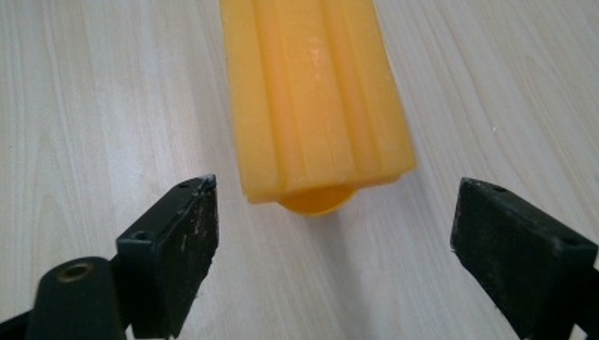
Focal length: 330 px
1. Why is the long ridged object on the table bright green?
It isn't green; it's a yellow-orange color.
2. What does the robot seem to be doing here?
It seems to be lining up its open gripper to grasp an object on the table.
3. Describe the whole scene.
A yellow-orange object with lengthwise grooves rests on a pale, wood-grained surface, with a rounded orange part showing under its near end. Two black gripper fingers reach in from the lower left and lower right, open and not touching it.
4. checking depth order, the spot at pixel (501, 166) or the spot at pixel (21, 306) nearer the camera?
the spot at pixel (21, 306)
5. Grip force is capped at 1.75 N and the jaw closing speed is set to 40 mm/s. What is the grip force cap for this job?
1.75 N
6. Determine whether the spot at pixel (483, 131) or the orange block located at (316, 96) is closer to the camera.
the orange block located at (316, 96)
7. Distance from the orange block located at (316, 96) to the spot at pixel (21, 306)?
20.7 cm
